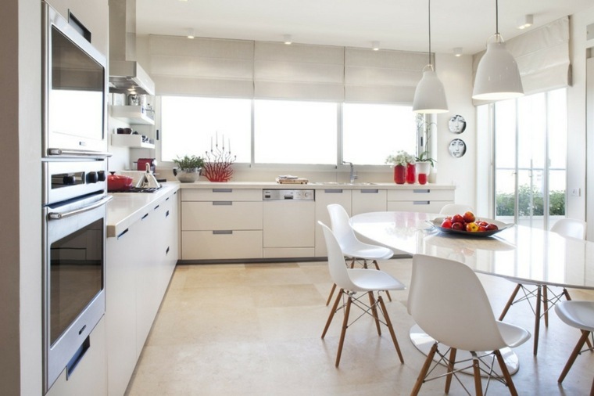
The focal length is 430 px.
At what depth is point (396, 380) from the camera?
88.0 inches

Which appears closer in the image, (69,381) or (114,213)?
(69,381)

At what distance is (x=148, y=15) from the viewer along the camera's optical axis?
4414mm

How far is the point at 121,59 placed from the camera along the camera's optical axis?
3.14 meters

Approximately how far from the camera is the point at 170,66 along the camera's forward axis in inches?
200

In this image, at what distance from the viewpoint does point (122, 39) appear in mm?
3172

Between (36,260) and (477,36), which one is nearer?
(36,260)

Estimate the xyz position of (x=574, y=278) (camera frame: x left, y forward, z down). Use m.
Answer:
(-1.03, 1.59, 0.30)

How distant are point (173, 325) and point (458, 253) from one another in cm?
200

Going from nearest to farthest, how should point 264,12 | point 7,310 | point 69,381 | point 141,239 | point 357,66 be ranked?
point 7,310, point 69,381, point 141,239, point 264,12, point 357,66

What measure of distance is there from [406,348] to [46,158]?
227 centimetres

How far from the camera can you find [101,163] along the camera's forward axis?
160cm

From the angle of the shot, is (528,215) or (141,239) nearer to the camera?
(141,239)

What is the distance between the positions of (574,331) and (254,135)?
392 centimetres

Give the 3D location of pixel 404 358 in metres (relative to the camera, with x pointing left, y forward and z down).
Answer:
(-0.63, 2.50, 0.94)

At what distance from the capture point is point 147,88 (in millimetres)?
3576

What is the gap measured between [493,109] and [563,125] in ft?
4.19

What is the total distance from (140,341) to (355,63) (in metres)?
4.39

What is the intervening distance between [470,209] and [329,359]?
2.14 metres

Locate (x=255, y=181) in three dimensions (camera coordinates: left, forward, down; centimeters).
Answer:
(52, 546, -21)

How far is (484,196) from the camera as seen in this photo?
586 centimetres

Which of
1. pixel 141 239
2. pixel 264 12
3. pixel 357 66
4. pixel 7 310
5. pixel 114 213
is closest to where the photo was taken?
pixel 7 310

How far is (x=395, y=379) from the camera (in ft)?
7.39
